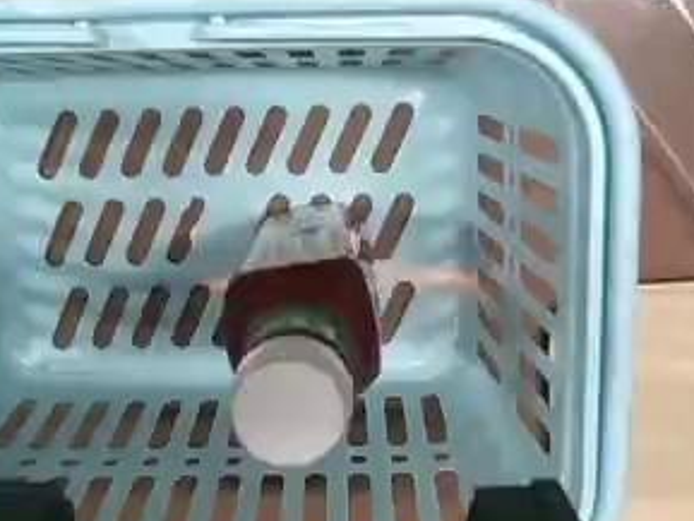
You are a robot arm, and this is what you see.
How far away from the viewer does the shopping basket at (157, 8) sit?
around 29.6 centimetres

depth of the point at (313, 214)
around 46.4 centimetres

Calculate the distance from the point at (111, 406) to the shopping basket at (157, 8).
around 25.7 centimetres

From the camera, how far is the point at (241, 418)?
around 30.2 centimetres

